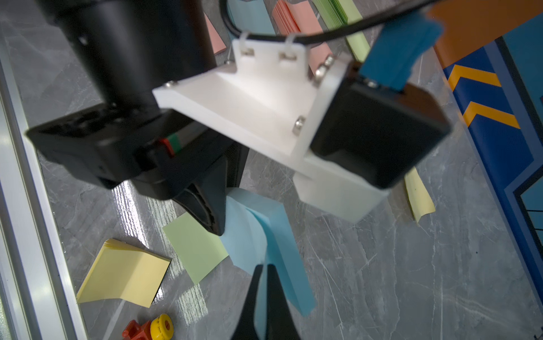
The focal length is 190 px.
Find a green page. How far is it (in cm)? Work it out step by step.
Position in the image: (198, 247)
Edge pixels: (180, 216), (211, 269)
Apparent size = √((211 − 180)² + (269 − 216)²) = 61 px
Physical size ≈ 7.6 cm
Depth = focal length × physical size ÷ apparent size = 190 × 7.6 ÷ 61 = 23.7 cm
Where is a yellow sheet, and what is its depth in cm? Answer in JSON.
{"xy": [127, 272], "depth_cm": 22.7}
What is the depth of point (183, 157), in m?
0.076
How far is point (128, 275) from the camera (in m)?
0.228
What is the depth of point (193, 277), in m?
0.232
